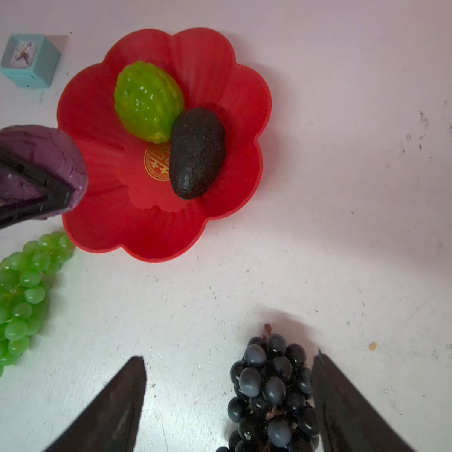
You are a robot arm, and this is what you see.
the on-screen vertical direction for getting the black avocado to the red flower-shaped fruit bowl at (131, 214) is down
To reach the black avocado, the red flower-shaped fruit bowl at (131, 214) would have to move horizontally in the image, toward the right.
